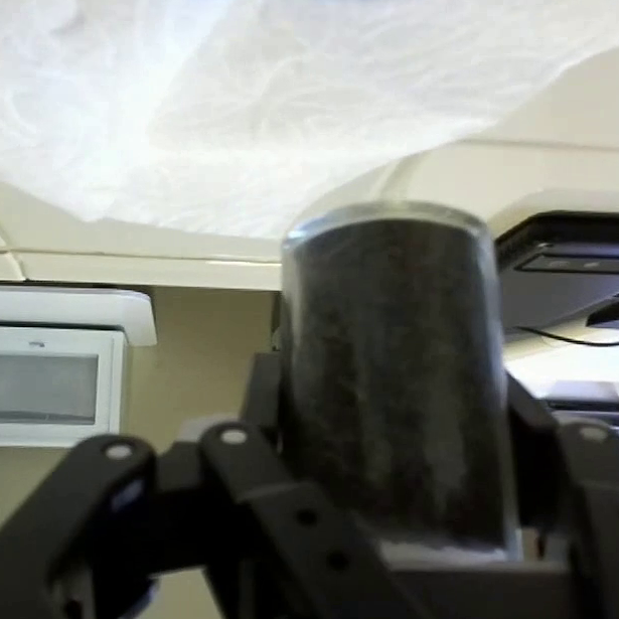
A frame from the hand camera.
The real width of the bottle is roughly 4 cm.
Measured in 3D, the distance from the white sheet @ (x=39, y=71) to the bottle @ (x=400, y=364) is 11 cm.
The z-distance from the camera to the bottle is 13 cm.
The object referred to as the bottle is roughly 6 cm long.
